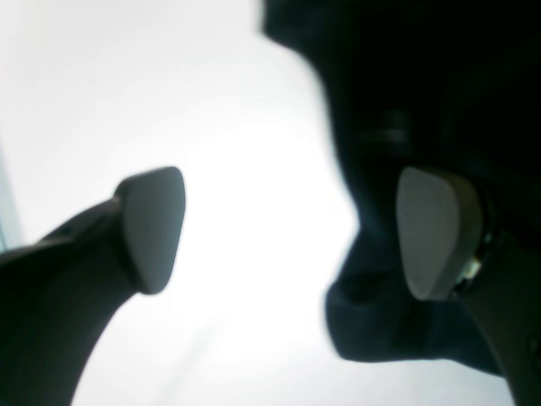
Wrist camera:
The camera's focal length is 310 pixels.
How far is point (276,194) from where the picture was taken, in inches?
It's 7.8 in away.
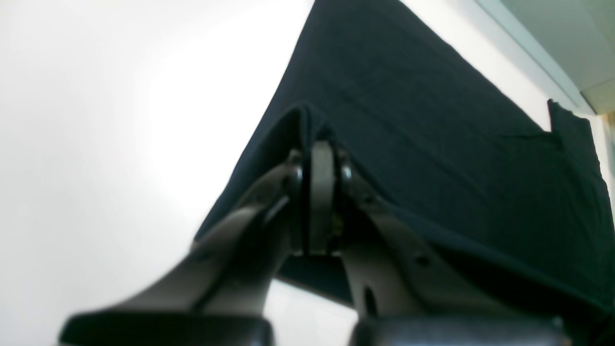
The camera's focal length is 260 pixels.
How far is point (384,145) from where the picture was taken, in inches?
It's 10.6 in away.
